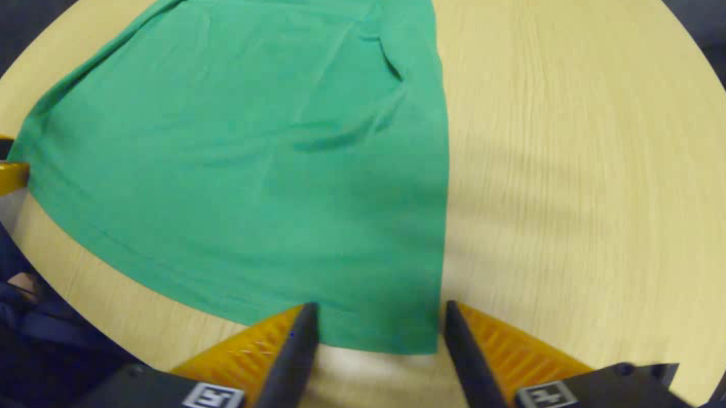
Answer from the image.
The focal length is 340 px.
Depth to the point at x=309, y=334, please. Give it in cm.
Roughly 12.9 centimeters from the viewpoint.
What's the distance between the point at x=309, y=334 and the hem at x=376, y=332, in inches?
Estimated: 1.3 inches.
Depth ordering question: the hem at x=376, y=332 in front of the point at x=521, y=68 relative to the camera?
Yes
